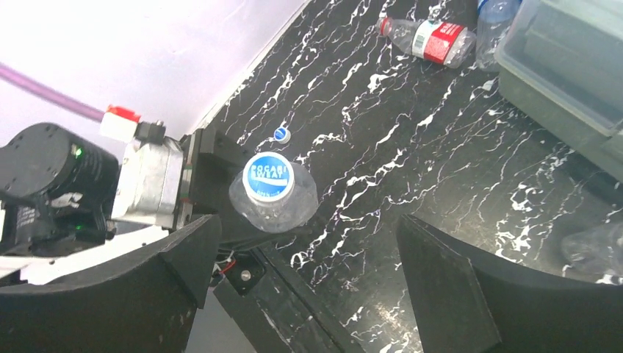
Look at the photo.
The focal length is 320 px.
the blue-and-white cap @ column 269, row 173 - width: 1.1 in
the blue-and-white cap @ column 269, row 173 z distance from camera: 7.1 in
